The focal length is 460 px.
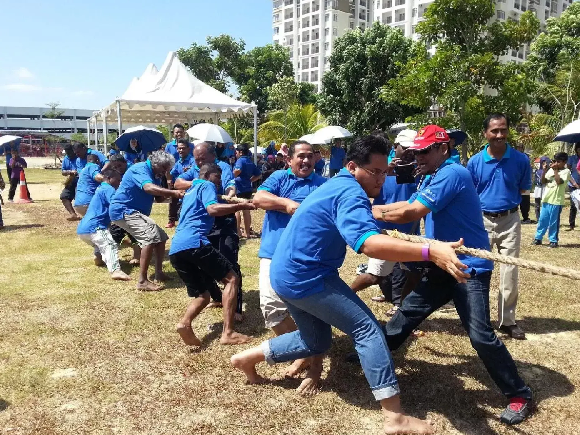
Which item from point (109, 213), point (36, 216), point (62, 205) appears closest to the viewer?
point (109, 213)

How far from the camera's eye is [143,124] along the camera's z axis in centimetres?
1950

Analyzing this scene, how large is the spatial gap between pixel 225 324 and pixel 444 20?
1135cm

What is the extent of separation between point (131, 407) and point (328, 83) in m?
23.8

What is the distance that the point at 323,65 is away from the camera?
6602cm

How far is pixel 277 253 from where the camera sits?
318cm

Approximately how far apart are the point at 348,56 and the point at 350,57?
125 mm

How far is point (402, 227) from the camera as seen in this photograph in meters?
5.41

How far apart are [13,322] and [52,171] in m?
28.9

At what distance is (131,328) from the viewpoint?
4.83 metres

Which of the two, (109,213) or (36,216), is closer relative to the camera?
(109,213)

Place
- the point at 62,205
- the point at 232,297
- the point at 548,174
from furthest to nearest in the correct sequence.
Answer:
the point at 62,205
the point at 548,174
the point at 232,297

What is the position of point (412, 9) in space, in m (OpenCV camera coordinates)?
(16.13, -27.36, 61.11)

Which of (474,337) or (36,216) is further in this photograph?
(36,216)

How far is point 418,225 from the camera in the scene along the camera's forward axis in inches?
208

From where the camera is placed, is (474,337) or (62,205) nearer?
(474,337)

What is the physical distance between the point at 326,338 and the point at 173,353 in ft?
5.49

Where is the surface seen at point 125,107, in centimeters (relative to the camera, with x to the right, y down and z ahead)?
(-601, -402, 1689)

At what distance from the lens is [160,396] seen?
352 centimetres

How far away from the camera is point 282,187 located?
415 cm

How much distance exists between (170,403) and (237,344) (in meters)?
1.10

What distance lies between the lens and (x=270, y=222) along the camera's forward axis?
13.3ft

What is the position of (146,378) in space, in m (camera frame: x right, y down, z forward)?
(-1.17, 1.32, 3.80)
